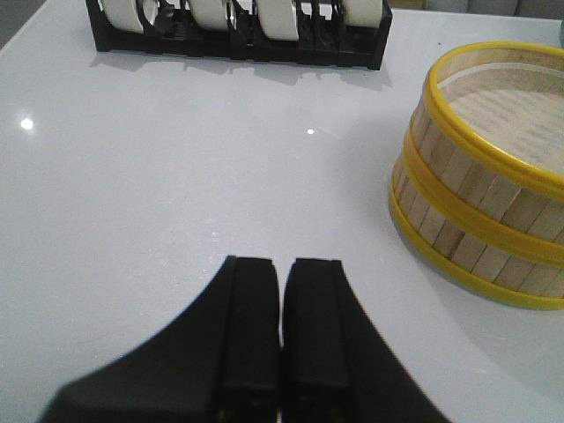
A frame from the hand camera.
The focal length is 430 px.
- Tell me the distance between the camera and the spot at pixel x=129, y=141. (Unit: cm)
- about 47.3 centimeters
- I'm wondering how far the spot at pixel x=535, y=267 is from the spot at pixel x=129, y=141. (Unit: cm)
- about 40.0 centimeters
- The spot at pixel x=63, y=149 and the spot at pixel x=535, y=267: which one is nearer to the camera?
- the spot at pixel x=535, y=267
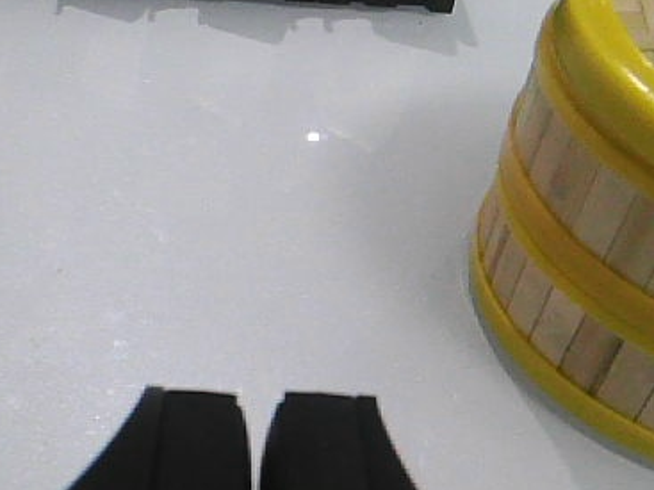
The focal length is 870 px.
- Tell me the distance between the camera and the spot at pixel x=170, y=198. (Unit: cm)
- about 45.7 centimeters
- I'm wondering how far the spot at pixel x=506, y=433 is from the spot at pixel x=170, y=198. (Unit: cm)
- about 20.7 centimeters
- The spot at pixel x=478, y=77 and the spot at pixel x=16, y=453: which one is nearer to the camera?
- the spot at pixel x=16, y=453
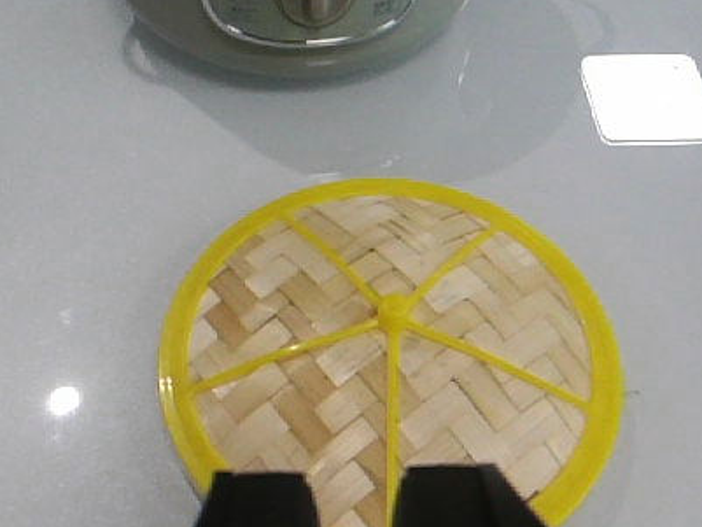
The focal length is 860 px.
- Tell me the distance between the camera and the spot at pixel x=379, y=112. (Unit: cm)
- about 54.0 centimeters
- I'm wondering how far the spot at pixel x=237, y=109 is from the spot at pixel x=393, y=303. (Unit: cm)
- about 20.1 centimeters
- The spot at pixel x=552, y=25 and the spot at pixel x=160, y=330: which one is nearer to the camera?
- the spot at pixel x=160, y=330
